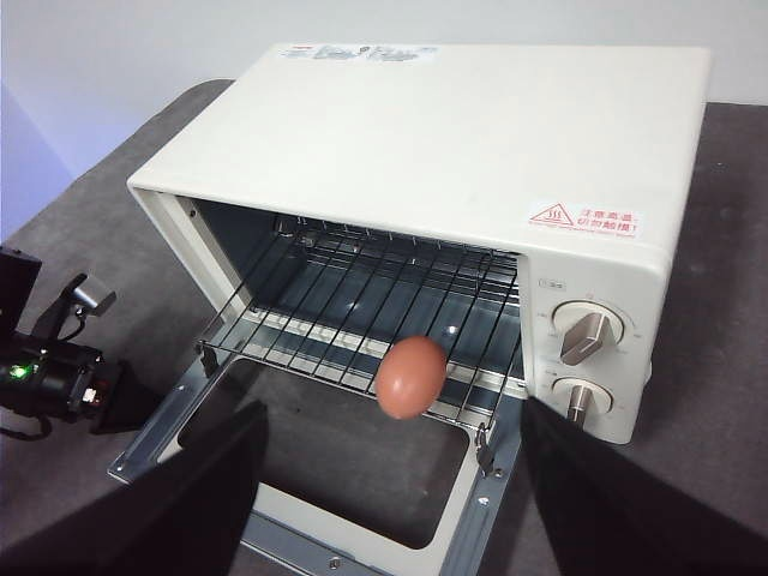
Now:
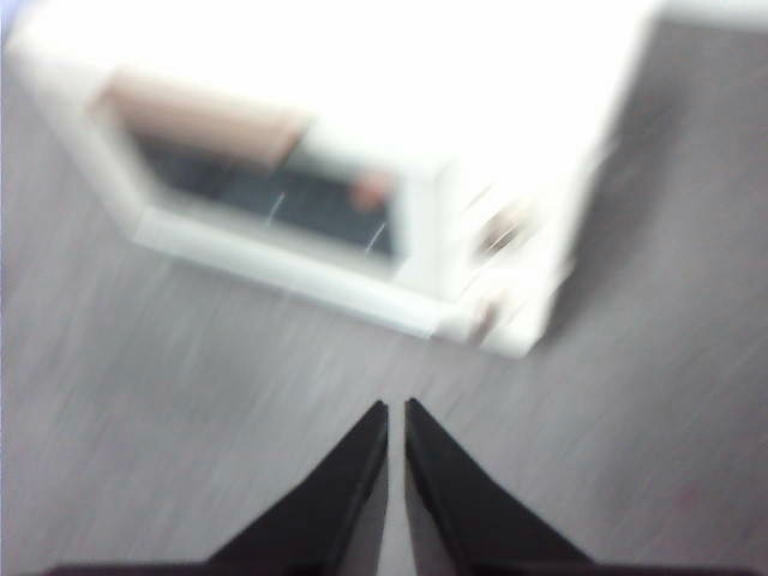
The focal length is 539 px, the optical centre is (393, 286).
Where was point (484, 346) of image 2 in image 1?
[581, 432]
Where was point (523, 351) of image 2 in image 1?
[625, 438]
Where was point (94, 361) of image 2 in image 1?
hidden
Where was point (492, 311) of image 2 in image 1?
[591, 399]
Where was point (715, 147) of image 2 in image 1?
out of view
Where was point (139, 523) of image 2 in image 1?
out of view
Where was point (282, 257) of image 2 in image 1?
[373, 340]
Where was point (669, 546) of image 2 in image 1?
out of view
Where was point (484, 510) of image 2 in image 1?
on the gripper
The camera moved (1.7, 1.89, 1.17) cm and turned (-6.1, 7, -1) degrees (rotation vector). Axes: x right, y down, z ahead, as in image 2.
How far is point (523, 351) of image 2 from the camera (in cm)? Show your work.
Match in image 1: (625, 438)
Lens distortion: small
Without the rotation = (625, 438) rotated by (6.1, -7, 1) degrees = (544, 376)
Shift in y = 376 - 351 = 25 px
Pixels from centre = 376 - 286 = 90 px
Depth = (focal length · move down - pixels from centre · move ahead) / shift = (539 · 1.89 - 90 · 1.17) / 25 = (1018.71 - 105.3) / 25 = 913.41 / 25 = 36.5 cm
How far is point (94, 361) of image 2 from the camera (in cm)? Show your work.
Match in image 1: hidden, so can't triangulate
Estimated depth ≈ 45.2 cm
